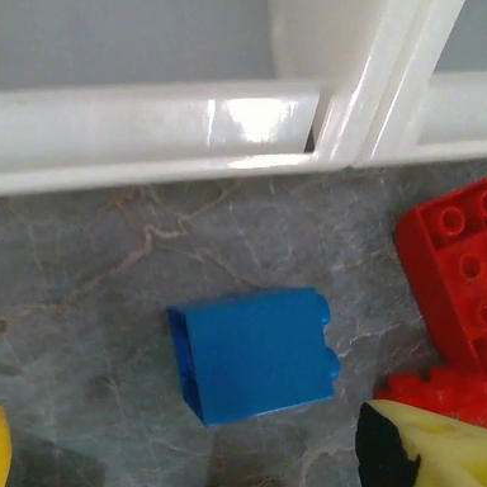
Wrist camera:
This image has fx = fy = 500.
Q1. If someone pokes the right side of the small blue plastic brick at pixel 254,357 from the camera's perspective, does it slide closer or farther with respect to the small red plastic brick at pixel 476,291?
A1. Farther.

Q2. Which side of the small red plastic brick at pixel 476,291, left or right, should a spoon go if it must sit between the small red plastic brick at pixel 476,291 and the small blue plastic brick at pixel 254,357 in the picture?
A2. Left.

